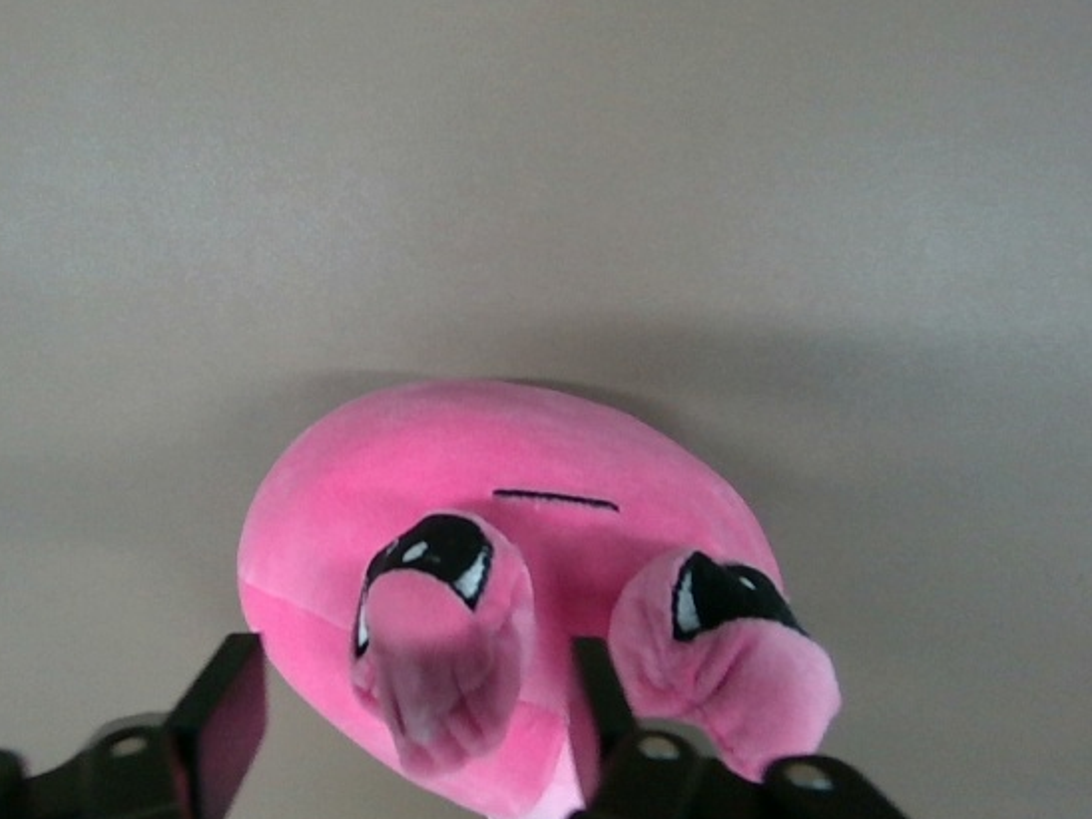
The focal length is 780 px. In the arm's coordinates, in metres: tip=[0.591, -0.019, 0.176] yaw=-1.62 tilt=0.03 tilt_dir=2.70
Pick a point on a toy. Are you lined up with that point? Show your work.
Toy: pixel (497, 459)
Where the gripper would land: (419, 663)
Error right in the image ≈ 0.019 m
Error up in the image ≈ 0.041 m
Image right, in the arm's axes = (cos(yaw), sin(yaw)) = (cos(-1.62), sin(-1.62)) = (-0.049, -0.999)
Image up, in the arm's axes = (-sin(yaw), cos(yaw)) = (0.999, -0.049)
Move = error right × image right + error up × image up = 0.019 × (-0.049, -0.999) + 0.041 × (0.999, -0.049) = (0.040, -0.021) m
New position = tip + move = (0.591, -0.019) + (0.040, -0.021) = (0.631, -0.040) m
Length of the move = √(0.040² + (-0.021)²) = 0.045 m
Lined up (within 0.02 m)? 0.045 ≥ 0.02, so no
